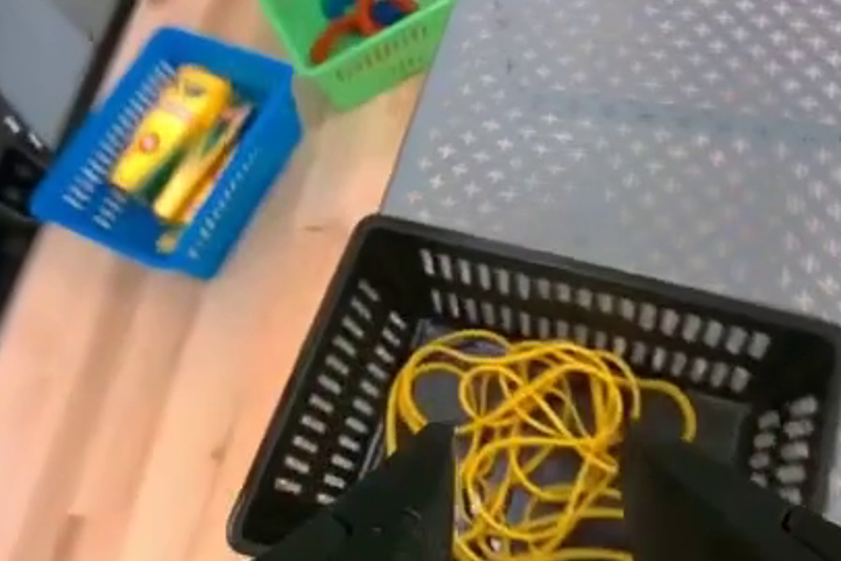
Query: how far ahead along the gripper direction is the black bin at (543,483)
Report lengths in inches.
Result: About 4.3 in
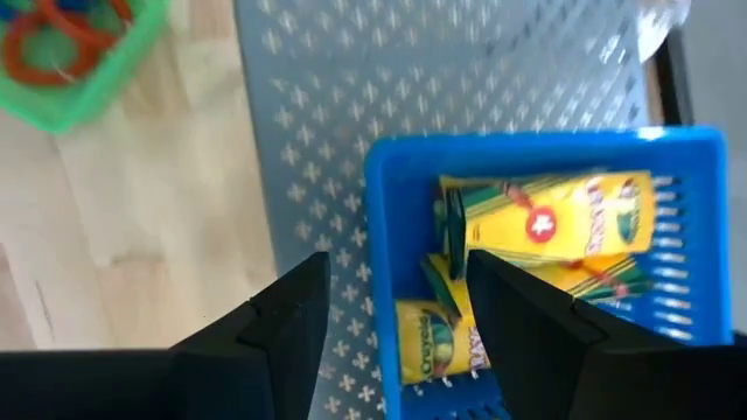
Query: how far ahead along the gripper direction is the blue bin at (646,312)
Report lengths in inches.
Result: About 2.1 in
